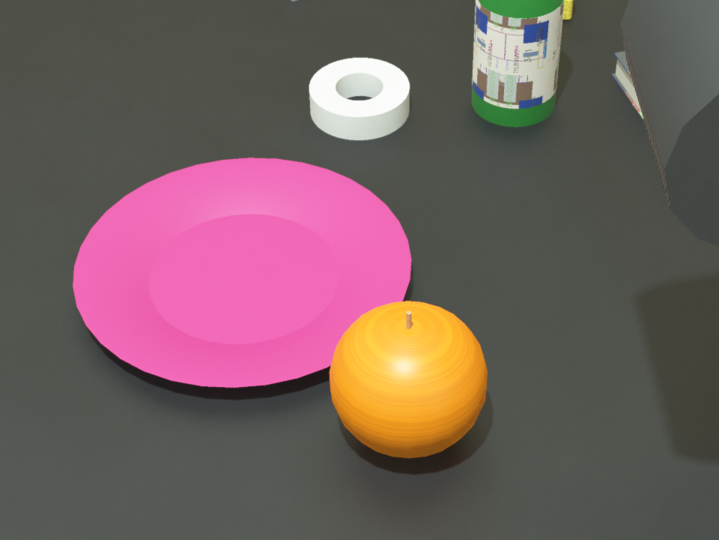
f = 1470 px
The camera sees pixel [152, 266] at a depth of 87 cm.
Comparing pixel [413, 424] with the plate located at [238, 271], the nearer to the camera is pixel [413, 424].
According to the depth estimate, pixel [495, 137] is 96 cm from the camera.
